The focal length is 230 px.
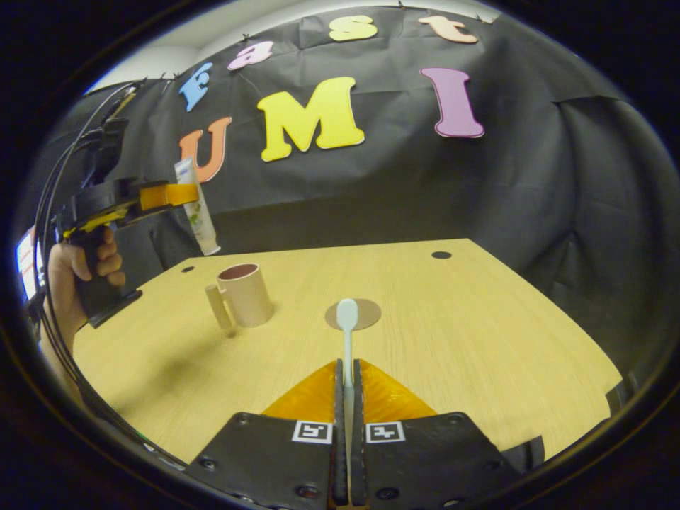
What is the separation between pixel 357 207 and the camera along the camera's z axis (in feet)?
2.238

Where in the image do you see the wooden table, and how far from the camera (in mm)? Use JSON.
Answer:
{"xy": [465, 339], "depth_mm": 247}

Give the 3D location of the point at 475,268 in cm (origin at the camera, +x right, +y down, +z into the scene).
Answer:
(30.3, 3.3, 44.3)

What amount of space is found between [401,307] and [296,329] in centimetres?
17.3

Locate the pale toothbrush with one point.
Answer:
[348,333]

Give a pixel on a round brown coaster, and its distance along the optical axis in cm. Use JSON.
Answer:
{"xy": [369, 312], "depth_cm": 35.2}

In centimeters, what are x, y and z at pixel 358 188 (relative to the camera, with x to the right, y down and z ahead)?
(5.3, -22.8, 65.9)

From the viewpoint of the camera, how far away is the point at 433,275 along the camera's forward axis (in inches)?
17.53

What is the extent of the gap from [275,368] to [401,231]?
57.4 cm

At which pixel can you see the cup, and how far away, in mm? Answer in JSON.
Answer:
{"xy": [243, 294], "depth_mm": 322}

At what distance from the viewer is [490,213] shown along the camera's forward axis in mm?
577

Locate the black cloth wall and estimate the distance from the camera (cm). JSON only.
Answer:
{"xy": [393, 192], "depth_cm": 64.1}

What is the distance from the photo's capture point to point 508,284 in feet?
1.150

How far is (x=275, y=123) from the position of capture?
0.666m

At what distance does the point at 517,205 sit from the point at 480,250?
8.87 inches

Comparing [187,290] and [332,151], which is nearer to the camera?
[187,290]

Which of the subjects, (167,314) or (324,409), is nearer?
(324,409)

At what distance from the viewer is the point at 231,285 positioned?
1.029 feet

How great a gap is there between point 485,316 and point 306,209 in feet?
1.995

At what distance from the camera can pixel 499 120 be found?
1.490 feet

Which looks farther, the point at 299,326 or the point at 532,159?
the point at 532,159

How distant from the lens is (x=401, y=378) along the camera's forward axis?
8.28 inches
